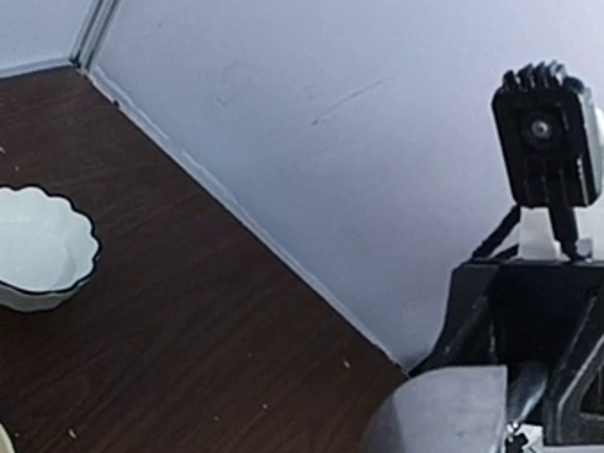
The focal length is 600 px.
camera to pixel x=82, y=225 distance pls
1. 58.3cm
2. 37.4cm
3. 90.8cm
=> 1
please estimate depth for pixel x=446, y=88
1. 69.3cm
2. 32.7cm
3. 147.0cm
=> 1
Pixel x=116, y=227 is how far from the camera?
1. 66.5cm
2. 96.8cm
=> 1
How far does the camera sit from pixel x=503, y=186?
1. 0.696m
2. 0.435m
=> 1
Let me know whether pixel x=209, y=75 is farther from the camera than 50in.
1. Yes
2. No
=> 2
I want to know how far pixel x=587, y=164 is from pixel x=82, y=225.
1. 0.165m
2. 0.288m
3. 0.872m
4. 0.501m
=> 4
